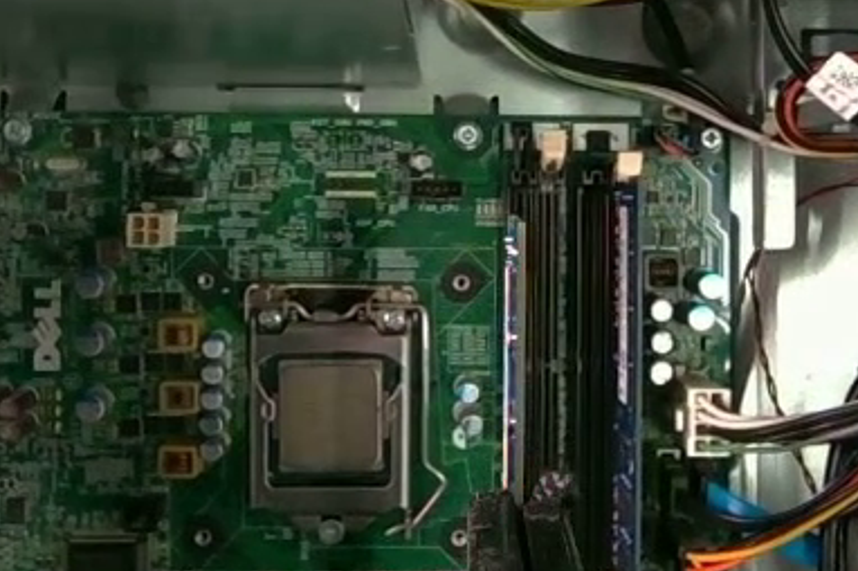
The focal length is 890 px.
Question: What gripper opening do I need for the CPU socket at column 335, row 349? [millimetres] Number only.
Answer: 46

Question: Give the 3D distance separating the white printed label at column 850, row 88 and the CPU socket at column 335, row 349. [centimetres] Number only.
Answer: 15.3

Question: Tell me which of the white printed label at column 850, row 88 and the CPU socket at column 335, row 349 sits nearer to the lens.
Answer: white printed label

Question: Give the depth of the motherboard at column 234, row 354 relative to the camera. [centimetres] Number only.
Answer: 26.0

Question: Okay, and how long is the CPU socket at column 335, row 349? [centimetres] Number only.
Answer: 6.6

